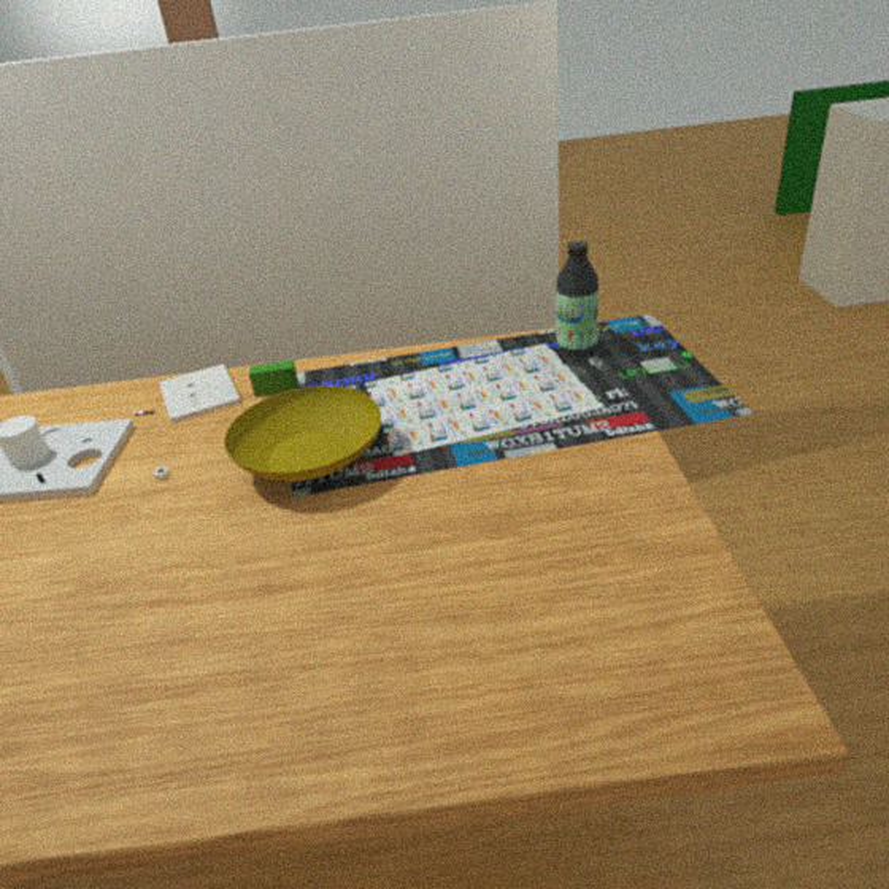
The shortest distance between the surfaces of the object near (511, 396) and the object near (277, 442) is 3cm.
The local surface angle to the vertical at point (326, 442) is 90 degrees.
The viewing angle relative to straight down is 56 degrees.
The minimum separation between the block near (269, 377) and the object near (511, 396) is 10cm.
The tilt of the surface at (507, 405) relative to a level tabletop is 0 degrees.
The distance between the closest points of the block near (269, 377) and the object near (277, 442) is 9cm.
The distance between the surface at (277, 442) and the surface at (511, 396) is 34cm.
